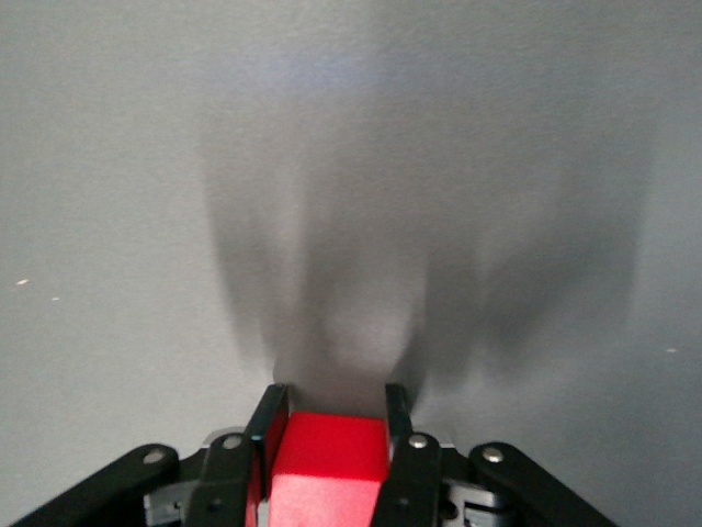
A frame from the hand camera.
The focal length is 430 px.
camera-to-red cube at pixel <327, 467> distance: 12.2 cm
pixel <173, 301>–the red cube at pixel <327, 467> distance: 7.9 cm
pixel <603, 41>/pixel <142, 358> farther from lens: pixel <142, 358>
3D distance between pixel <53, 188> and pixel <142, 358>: 6.8 cm
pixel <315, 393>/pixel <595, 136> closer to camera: pixel <595, 136>
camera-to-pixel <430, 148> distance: 13.1 cm
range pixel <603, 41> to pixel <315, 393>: 14.5 cm
